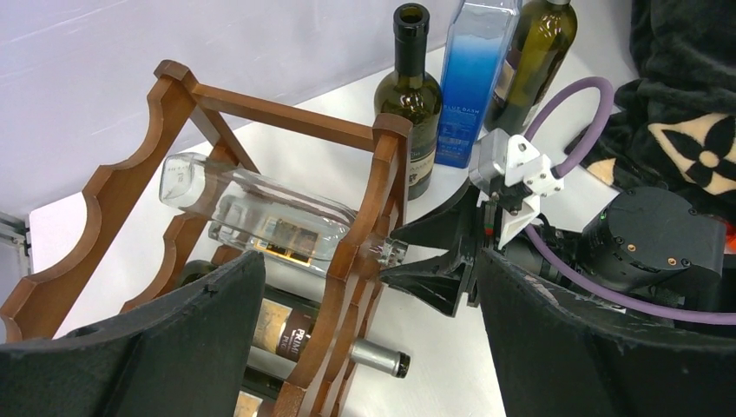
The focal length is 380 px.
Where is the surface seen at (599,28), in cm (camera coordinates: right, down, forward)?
(40.3, -32.5, 66.5)

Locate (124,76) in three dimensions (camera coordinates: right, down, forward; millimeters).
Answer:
(-323, -173, 481)

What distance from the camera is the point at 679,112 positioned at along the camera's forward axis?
0.485 metres

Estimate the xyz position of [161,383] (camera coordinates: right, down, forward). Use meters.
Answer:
(-0.043, 0.035, 0.075)

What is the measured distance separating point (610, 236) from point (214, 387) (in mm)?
225

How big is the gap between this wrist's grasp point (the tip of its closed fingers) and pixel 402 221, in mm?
301

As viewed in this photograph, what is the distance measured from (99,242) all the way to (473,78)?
0.380 metres

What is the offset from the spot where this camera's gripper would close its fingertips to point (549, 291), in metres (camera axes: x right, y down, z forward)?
(0.049, 0.003, -0.050)

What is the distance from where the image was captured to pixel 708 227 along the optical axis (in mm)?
220

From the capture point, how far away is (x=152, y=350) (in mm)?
72

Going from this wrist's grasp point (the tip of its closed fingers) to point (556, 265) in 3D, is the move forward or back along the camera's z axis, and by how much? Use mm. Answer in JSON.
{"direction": "forward", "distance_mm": 120}

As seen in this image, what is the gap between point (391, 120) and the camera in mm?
292

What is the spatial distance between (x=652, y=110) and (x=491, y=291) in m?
0.546

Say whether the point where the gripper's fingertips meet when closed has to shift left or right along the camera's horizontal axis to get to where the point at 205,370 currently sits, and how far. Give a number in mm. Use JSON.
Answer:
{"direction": "left", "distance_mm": 41}

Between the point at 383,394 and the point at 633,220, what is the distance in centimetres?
35.0

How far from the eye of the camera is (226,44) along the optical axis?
508mm

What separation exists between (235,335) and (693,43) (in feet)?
2.045

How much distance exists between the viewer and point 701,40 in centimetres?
46.2

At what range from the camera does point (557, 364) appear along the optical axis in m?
0.082

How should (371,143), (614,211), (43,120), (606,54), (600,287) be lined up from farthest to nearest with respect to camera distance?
(606,54) → (43,120) → (371,143) → (600,287) → (614,211)

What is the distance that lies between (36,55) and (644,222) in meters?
0.604

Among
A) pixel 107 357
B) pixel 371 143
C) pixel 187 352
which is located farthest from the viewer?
pixel 371 143

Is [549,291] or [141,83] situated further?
[141,83]

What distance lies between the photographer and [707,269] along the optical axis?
0.211 m

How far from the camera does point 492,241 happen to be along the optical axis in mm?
272

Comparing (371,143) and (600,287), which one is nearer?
(600,287)

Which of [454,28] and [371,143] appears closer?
[371,143]
